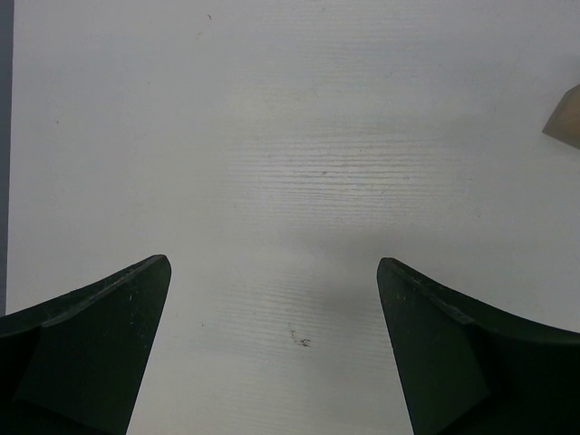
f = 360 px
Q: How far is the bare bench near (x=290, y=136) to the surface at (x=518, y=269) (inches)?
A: I get 7.3 in.
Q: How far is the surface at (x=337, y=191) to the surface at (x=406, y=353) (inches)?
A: I get 6.4 in.
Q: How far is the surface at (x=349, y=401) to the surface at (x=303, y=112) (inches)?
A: I get 8.7 in.
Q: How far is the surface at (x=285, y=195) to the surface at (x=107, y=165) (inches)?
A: I get 6.3 in.
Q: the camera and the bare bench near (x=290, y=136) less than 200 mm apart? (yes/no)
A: no
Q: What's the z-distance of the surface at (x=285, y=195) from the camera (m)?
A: The camera is 0.272 m from the surface at (x=285, y=195).
